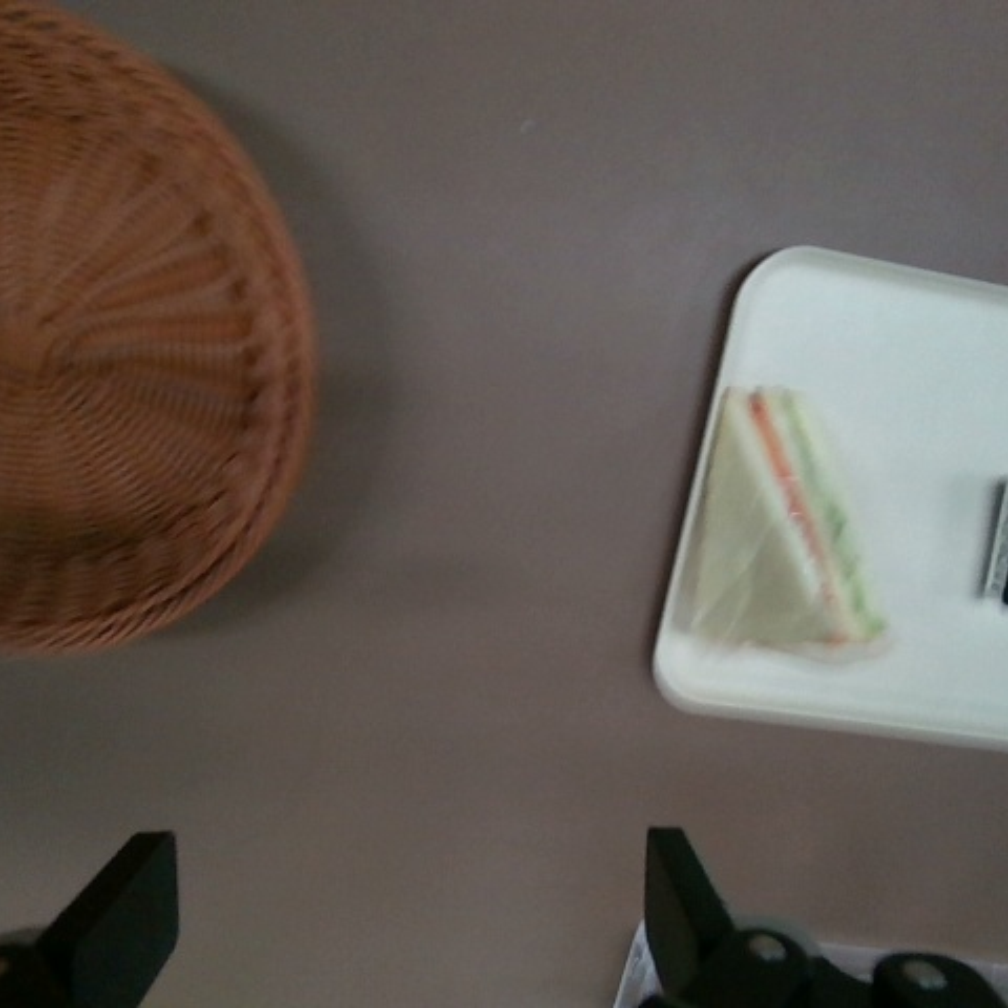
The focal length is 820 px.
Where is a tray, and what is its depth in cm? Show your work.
Position in the image: (943, 355)
Endpoints: (918, 738), (973, 281)
Size in pixels = √((973 - 918)² + (738 - 281)²) = 460 px
True size ≈ 27.4 cm
Depth = focal length × true size / size in pixels = 820 × 27.4 / 460 = 48.8 cm
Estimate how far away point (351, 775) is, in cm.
48.5
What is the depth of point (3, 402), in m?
0.410
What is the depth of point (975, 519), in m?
0.476
